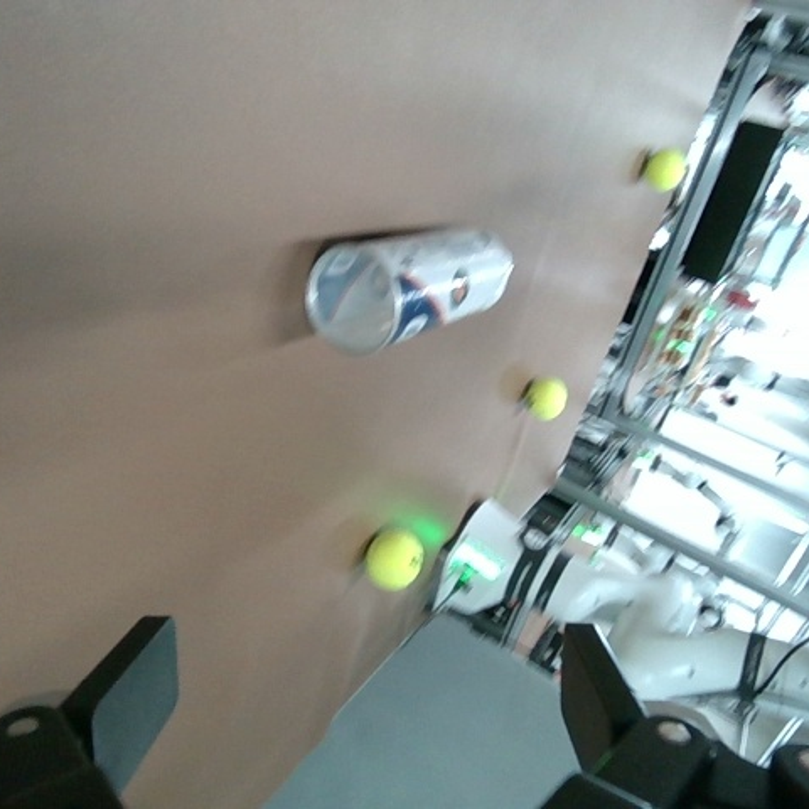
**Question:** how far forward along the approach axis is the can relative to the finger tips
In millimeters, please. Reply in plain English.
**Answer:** Measured along the approach axis, the fingertips are short of the can by 292 millimeters.

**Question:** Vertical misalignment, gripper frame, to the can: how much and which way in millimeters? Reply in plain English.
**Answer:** The TCP, moving up or down in the tool frame to center on the can, needs to go 117 millimeters up.

